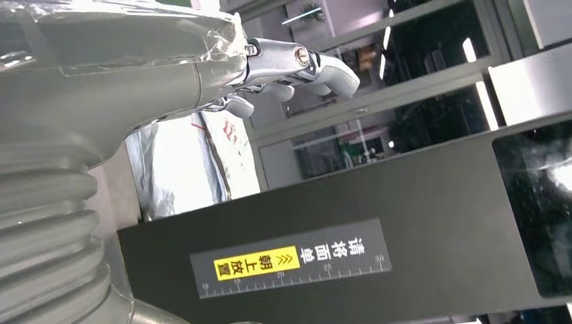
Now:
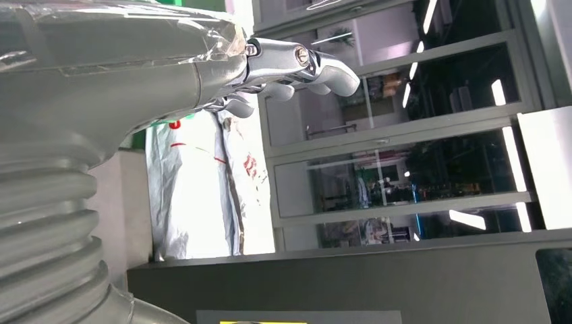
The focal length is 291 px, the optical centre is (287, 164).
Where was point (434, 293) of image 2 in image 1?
[407, 196]
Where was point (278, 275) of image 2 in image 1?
[263, 206]
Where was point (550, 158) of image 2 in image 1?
[522, 107]
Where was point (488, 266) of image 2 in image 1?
[452, 161]
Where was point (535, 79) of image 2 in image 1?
[503, 33]
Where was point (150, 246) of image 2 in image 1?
[138, 210]
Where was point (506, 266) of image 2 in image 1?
[468, 159]
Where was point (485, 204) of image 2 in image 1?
hidden
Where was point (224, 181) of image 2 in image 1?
[205, 147]
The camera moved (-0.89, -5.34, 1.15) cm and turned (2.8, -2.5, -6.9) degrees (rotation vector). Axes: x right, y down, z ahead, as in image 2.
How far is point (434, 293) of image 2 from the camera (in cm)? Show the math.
Same point in image 1: (407, 196)
Lens distortion: small
Corrected for the turn = (407, 196) rotated by (-2.8, 2.5, 6.9) degrees = (417, 227)
Shift in y = 227 - 293 = -66 px
Pixels from centre = 227 - 164 = 63 px
Depth = (focal length * move down - pixels from centre * move ahead) / shift = (291 * (-5.34) - 63 * 1.15) / (-66) = (-1553.94 - 72.45) / (-66) = -1626.39 / (-66) = 24.6 cm
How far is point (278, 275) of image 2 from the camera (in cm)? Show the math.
Same point in image 1: (263, 206)
Lens distortion: small
Corrected for the turn = (263, 206) rotated by (-2.8, 2.5, 6.9) degrees = (270, 218)
Shift in y = 218 - 275 = -57 px
Pixels from centre = 218 - 164 = 54 px
Depth = (focal length * move down - pixels from centre * move ahead) / shift = (291 * (-5.34) - 54 * 1.15) / (-57) = (-1553.94 - 62.1) / (-57) = -1616.04 / (-57) = 28.4 cm
